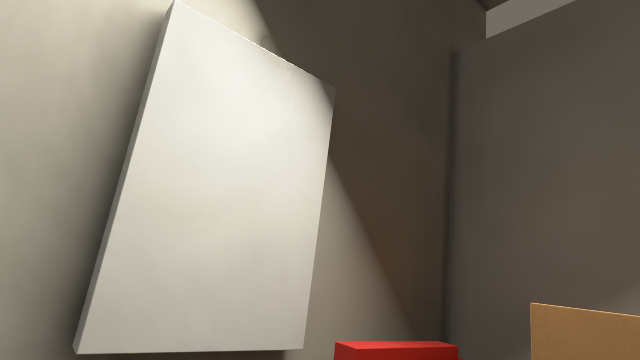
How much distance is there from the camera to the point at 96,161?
59.8 centimetres

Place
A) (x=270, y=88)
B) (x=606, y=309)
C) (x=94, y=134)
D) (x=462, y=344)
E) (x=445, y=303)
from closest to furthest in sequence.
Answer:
(x=94, y=134)
(x=270, y=88)
(x=606, y=309)
(x=462, y=344)
(x=445, y=303)

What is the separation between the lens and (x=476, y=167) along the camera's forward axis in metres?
1.209

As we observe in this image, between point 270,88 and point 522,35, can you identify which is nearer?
point 270,88

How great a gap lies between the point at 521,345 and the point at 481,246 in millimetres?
285

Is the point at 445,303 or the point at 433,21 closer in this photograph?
the point at 445,303

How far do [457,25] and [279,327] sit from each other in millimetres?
1333

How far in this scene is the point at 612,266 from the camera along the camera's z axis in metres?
0.868

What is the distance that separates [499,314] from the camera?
3.393ft

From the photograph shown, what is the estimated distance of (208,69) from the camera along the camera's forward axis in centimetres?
68.6

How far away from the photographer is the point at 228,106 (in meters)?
0.703

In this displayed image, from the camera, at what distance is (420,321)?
3.532ft

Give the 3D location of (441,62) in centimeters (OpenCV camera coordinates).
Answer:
(44.9, -43.4, 134.0)

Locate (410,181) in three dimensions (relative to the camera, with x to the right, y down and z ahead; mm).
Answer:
(282, 5, 1131)

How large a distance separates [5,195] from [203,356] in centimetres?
41.2

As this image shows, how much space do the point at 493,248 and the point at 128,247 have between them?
0.985 metres

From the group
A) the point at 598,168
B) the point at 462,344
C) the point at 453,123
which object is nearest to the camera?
the point at 598,168

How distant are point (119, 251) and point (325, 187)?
1.589ft

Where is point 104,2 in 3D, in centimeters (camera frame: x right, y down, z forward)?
(-37.8, -31.1, 63.6)

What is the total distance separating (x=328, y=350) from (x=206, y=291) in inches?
14.58

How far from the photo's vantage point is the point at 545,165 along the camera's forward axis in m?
1.044

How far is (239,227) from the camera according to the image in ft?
2.249

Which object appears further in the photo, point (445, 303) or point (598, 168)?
point (445, 303)
